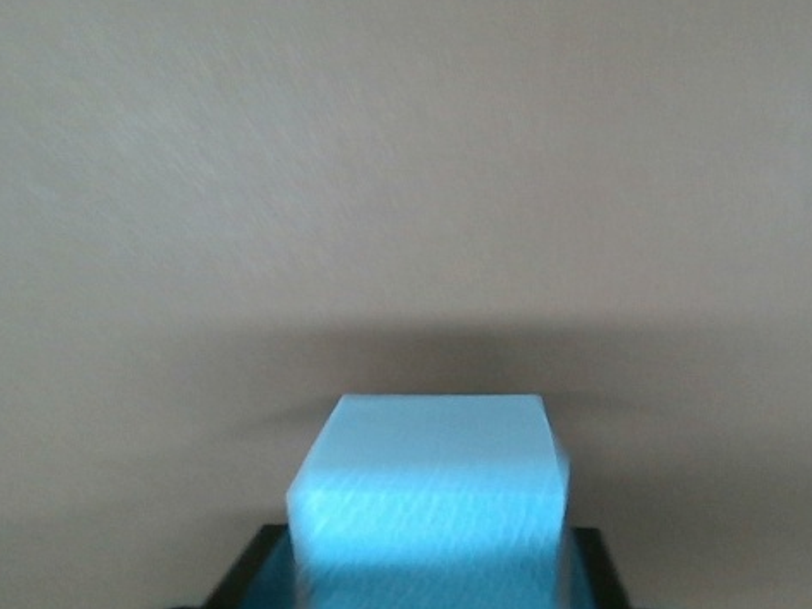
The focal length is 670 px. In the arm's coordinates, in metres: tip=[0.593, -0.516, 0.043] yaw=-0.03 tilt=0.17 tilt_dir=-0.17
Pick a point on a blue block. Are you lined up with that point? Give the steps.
Blue block: at (428, 488)
Where the gripper would land: (430, 555)
Offset right in the image ≈ -0.002 m
Offset up in the image ≈ 0.024 m
Image right, in the arm's axes = (cos(yaw), sin(yaw)) = (cos(-0.03), sin(-0.03)) = (1.000, -0.030)
Image up, in the arm's axes = (-sin(yaw), cos(yaw)) = (0.030, 1.000)
Move = offset right · image right + offset up · image up = -0.002 · (1.000, -0.030) + 0.024 · (0.030, 1.000) = (-0.001, 0.024) m
New position = tip + move = (0.593, -0.516) + (-0.001, 0.024) = (0.592, -0.492) m
Distance to move = √((-0.001)² + 0.024²) = 0.024 m
Lined up (within 0.02 m)? 0.024 ≥ 0.02, so no
